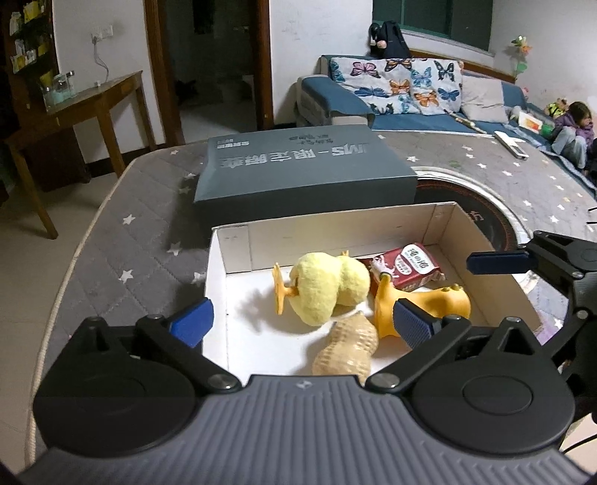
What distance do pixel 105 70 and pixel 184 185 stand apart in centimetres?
194.7

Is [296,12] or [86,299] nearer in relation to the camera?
[86,299]

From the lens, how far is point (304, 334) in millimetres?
251

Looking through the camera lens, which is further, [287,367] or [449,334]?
[287,367]

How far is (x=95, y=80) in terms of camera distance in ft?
4.647

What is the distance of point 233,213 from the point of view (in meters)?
0.314

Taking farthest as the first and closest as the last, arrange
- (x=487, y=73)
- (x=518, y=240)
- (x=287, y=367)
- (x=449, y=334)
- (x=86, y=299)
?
(x=487, y=73) > (x=518, y=240) > (x=86, y=299) > (x=287, y=367) > (x=449, y=334)

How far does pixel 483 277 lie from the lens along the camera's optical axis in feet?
0.839

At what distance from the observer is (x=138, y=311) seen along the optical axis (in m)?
0.264

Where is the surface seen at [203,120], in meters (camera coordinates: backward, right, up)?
(-2.688, -1.067, 1.220)

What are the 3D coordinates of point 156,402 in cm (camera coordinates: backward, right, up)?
(-4.5, -3.1, -3.6)

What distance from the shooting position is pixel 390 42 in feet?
5.386

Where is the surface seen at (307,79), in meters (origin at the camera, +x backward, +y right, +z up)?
(-1.648, 0.026, 1.024)

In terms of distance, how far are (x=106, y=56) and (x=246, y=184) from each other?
212.4 cm

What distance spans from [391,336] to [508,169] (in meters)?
0.558

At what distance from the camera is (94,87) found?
1.361 m

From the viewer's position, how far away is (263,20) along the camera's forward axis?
150.1 centimetres

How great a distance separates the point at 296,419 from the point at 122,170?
1616mm

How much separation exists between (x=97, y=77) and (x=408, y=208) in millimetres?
2316

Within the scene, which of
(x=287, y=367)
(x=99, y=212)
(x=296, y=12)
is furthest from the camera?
(x=296, y=12)

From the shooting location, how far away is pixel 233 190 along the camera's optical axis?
30.8 cm

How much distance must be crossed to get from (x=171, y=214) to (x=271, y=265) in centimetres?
19.8

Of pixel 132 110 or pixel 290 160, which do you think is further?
pixel 132 110
